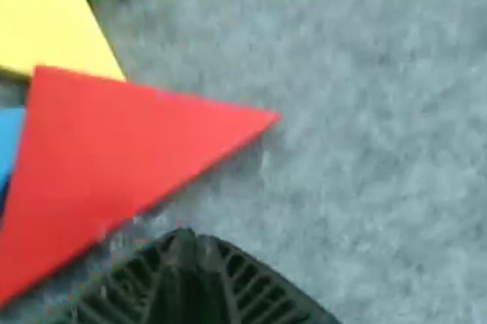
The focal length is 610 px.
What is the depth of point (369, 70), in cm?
18.0
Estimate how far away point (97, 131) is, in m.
0.164
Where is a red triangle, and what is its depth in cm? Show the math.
Position in the image: (109, 147)
Edge pixels: (37, 68), (135, 214)
Span in the image = sqrt((135 - 37)^2 + (214 - 68)^2) = 176 px
Physical span ≈ 4.7 cm
Depth = focal length * physical span / span in the image = 610 * 4.7 / 176 = 16.3 cm
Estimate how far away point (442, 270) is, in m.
0.163
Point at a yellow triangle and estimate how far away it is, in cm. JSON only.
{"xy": [17, 15], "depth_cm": 18.5}
